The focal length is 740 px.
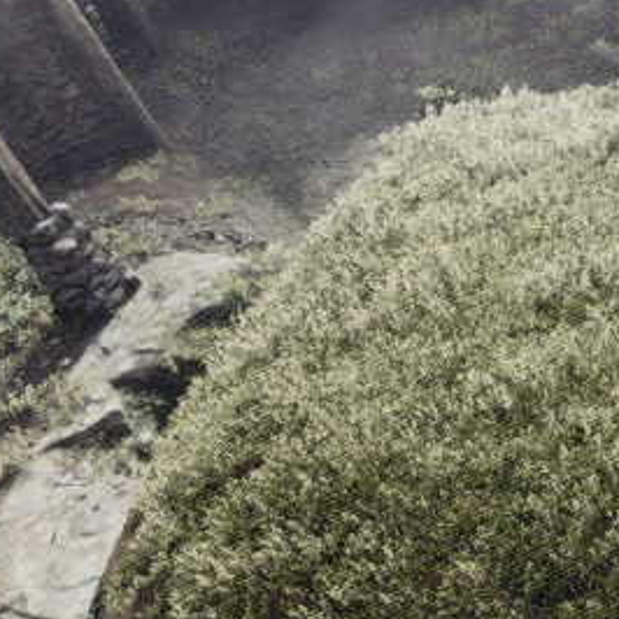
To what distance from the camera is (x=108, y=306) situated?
914 cm

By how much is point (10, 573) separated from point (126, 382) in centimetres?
235

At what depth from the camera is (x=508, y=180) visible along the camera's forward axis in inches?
238

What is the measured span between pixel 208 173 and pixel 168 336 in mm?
7218

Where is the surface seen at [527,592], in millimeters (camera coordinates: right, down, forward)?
(1137, 1462, 3756)

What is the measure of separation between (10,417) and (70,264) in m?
1.85

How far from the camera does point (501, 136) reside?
7.11 metres

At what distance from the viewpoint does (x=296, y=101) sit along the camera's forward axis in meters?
17.9

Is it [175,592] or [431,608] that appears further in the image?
[175,592]

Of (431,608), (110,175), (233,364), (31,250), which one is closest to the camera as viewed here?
(431,608)

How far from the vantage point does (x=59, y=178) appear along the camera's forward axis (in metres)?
14.0

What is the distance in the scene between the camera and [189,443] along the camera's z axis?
610 cm

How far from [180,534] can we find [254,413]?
1013 mm

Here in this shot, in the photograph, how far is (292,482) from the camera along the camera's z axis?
4.96m

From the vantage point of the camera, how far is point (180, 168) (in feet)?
47.6

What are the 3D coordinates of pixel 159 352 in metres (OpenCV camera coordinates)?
(-1.57, 0.46, 8.22)

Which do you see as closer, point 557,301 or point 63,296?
point 557,301

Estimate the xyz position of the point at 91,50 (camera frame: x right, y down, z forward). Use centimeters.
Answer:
(-388, -472, 1402)

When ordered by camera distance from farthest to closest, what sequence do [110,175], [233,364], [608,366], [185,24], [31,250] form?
[185,24] → [110,175] → [31,250] → [233,364] → [608,366]

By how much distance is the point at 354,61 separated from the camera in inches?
733

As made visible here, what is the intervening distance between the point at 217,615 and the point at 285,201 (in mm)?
10369

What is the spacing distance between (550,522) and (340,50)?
17.1m

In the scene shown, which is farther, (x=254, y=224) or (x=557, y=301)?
(x=254, y=224)
